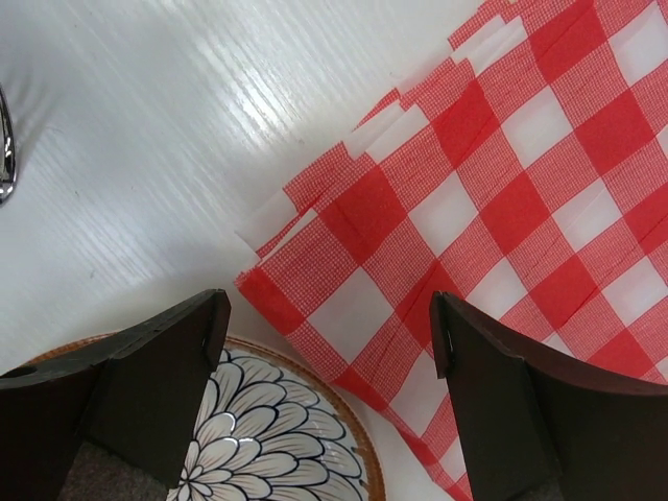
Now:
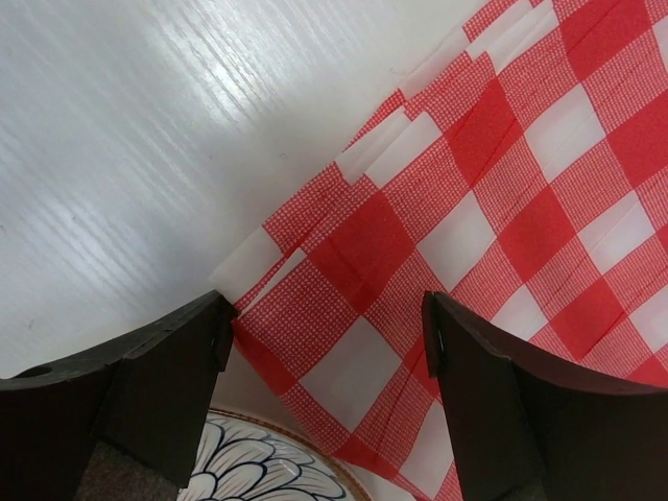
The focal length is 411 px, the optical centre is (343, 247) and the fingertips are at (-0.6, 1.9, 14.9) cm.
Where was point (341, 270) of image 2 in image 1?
[344, 228]
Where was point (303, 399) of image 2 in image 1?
[310, 334]
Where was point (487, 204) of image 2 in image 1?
[470, 183]
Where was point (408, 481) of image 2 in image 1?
[397, 415]
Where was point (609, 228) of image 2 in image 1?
[579, 210]
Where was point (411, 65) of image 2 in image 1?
[407, 69]
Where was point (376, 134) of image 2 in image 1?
[376, 120]
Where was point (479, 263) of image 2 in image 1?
[463, 234]
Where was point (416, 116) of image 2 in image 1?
[409, 107]
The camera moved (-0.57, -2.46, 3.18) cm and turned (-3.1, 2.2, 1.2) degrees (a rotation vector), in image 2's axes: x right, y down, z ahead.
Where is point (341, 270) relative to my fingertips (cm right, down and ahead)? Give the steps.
Match in image 1: (344, 228)
Lens distortion: small
With the camera's turn undone = (344, 228) rotated by (3.1, -2.2, -1.2) degrees = (328, 206)
Disparity in y = 206 − 270 = -64 px
Pixels from centre = 206 − 247 = -41 px
Depth = (focal length × move down − pixels from centre × move ahead) ÷ disparity = (411 × (-2.46) − (-41) × 3.18) ÷ (-64) = (-1011.06 − (-130.38)) ÷ (-64) = -880.68 ÷ (-64) = 13.8 cm
Right of the camera = (x − centre x) × depth ÷ focal length = (341 − 343) × 13.8 ÷ 411 = -0.1 cm
Down from the camera = (y − centre y) × depth ÷ focal length = (270 − 247) × 13.8 ÷ 411 = 0.8 cm
From the fingertips = (right, down, depth) − fingertips = (-0.1, 0.8, 13.8) − (-0.6, 1.9, 14.9) = (0.5, -1.1, -1.1) cm
If I closed now, would that point be between the fingertips? maybe
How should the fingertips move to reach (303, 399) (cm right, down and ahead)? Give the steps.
Match in image 1: (310, 334)
Lens distortion: small
With the camera's turn undone = (310, 334) rotated by (3.1, -2.2, -1.2) degrees = (296, 312)
Disparity in y = 312 − 399 = -87 px
Pixels from centre = 312 − 247 = 65 px
Depth = (focal length × move down − pixels from centre × move ahead) ÷ disparity = (411 × (-2.46) − 65 × 3.18) ÷ (-87) = (-1011.06 − 206.7) ÷ (-87) = -1217.76 ÷ (-87) = 14.0 cm
Right of the camera = (x − centre x) × depth ÷ focal length = (303 − 343) × 14.0 ÷ 411 = -1.4 cm
Down from the camera = (y − centre y) × depth ÷ focal length = (399 − 247) × 14.0 ÷ 411 = 5.2 cm
From the fingertips = (right, down, depth) − fingertips = (-1.4, 5.2, 14.0) − (-0.6, 1.9, 14.9) = (-0.8, 3.3, -0.9) cm
If I closed now, would that point be between the fingertips? maybe
